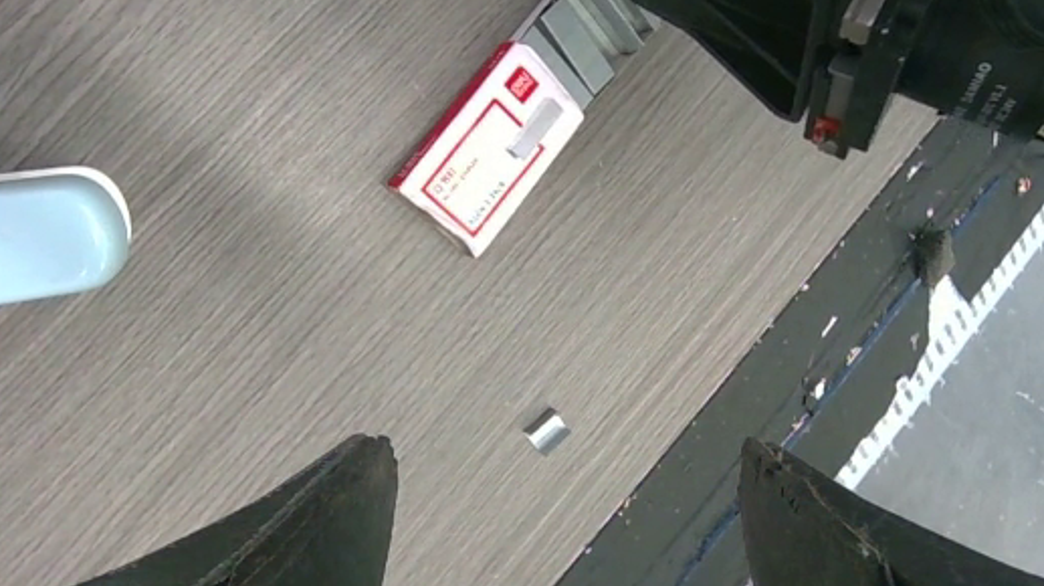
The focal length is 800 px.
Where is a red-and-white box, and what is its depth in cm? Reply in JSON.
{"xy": [513, 118], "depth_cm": 28.3}
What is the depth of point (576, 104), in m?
0.29
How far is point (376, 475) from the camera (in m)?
0.14
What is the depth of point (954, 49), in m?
0.20
